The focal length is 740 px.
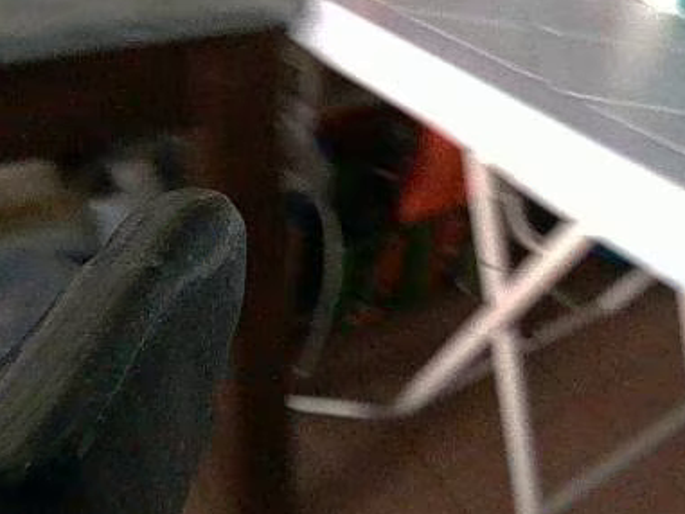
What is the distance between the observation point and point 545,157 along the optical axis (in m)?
0.34

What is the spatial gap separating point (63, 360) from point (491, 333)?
703 millimetres

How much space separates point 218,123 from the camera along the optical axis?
520 millimetres

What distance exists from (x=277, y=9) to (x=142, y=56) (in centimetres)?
9.1

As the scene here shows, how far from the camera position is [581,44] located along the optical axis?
41.5 cm

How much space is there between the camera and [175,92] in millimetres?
482

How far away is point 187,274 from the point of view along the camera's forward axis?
0.267ft

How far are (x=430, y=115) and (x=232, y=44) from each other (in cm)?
14.9

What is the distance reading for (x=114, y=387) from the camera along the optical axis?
0.07m

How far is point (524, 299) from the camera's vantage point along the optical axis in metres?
0.69

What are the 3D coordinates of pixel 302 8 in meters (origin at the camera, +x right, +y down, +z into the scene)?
(-0.027, -0.167, 0.485)

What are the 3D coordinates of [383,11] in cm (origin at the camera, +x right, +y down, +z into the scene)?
(2.6, -15.8, 46.3)

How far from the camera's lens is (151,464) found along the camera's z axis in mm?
74

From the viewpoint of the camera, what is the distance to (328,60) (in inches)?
19.26

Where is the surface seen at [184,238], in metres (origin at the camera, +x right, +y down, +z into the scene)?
(-0.018, -0.002, 0.086)

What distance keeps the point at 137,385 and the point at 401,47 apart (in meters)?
0.38
